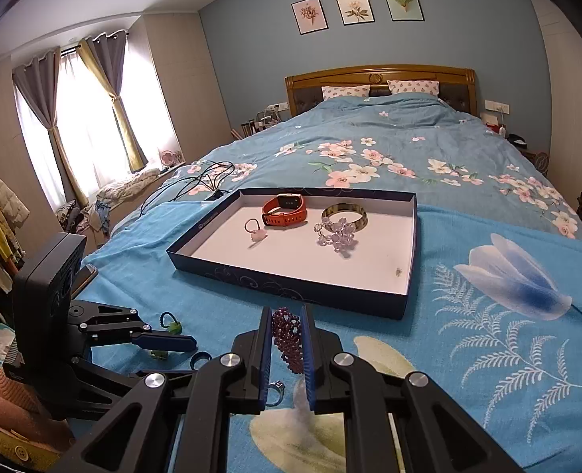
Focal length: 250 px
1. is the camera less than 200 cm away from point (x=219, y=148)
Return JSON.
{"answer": true}
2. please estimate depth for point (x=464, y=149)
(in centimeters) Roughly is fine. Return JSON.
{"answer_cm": 79}
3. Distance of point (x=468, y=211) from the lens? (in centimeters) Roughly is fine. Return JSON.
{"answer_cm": 42}
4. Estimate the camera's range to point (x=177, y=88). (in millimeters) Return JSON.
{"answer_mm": 2075}
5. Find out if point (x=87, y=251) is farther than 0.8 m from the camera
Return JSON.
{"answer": true}
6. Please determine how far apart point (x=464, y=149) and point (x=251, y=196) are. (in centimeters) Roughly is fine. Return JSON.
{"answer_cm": 92}
